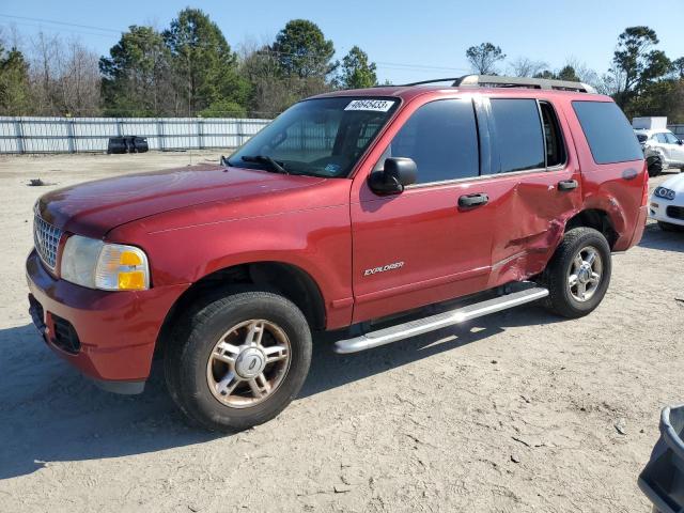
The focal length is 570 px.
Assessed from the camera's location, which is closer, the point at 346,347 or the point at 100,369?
the point at 100,369

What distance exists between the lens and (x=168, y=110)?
57688 millimetres

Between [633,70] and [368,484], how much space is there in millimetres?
74319

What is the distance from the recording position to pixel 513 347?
4570 mm

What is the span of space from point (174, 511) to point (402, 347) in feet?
7.62

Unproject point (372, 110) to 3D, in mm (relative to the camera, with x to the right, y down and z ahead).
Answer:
(211, -1011, 3951)

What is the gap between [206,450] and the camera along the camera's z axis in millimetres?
3145

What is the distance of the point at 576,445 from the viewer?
3.20m

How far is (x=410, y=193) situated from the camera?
3.72m

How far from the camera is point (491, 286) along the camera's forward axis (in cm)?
443

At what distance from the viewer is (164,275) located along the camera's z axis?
2887 mm

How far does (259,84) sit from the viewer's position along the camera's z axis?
6172 cm

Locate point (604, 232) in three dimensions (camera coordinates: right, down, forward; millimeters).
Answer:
(2521, -231, 5480)

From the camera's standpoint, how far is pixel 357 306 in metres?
3.62

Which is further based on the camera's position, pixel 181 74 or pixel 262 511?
pixel 181 74

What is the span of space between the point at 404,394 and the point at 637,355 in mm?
1982

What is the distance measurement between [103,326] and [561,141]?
3.88m

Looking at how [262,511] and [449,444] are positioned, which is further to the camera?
[449,444]

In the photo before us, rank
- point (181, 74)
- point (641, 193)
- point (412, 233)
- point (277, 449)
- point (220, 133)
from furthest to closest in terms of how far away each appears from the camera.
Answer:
point (181, 74) > point (220, 133) > point (641, 193) > point (412, 233) > point (277, 449)

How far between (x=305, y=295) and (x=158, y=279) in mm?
996

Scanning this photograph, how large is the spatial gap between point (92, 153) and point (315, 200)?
41.2 m

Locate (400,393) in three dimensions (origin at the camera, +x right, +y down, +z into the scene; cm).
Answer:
(39, 91, 378)

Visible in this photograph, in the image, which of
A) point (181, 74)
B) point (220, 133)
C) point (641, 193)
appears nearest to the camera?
point (641, 193)
